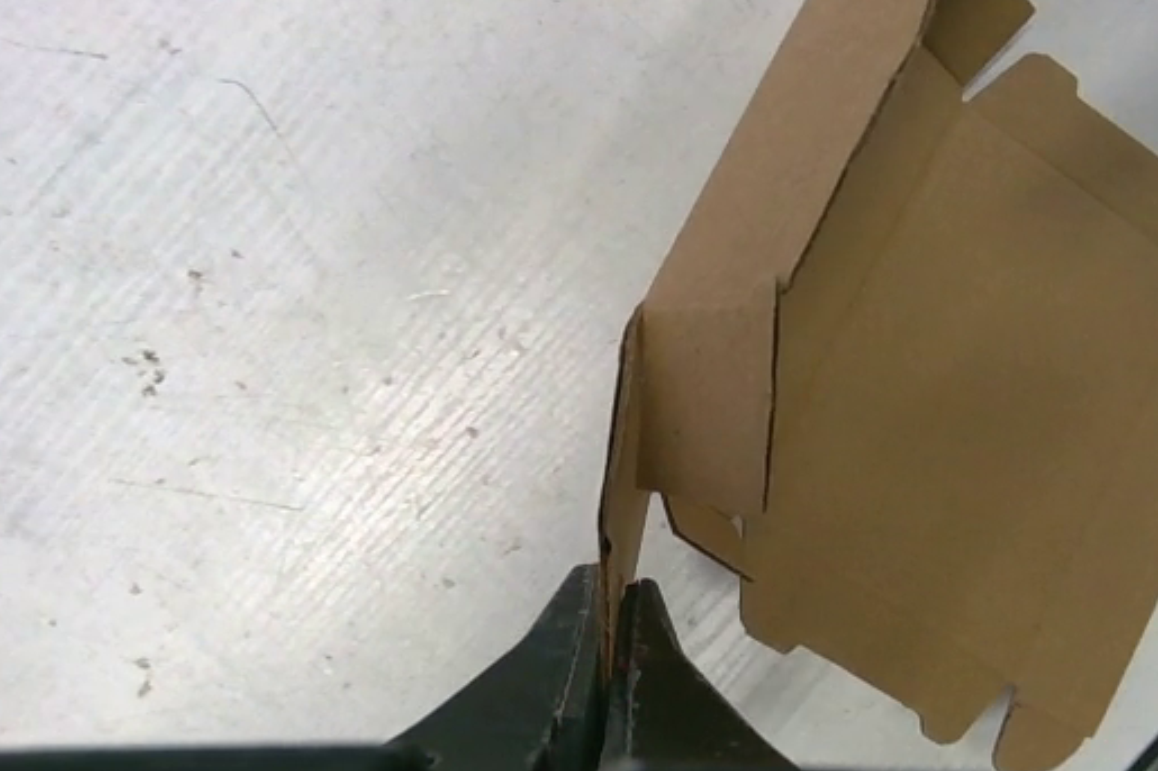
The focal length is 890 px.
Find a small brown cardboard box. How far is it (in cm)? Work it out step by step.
Location: (936, 372)
Edge pixels: (808, 645), (1072, 76)
Span in the image = √((1072 - 808)² + (645 - 76)²) = 627 px
Actual span ≈ 16.3 cm
Distance from the camera = focal length × actual span / span in the image = 890 × 16.3 / 627 = 23.1 cm
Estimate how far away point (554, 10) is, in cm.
22.2
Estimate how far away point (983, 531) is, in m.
0.230
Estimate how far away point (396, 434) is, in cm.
22.6
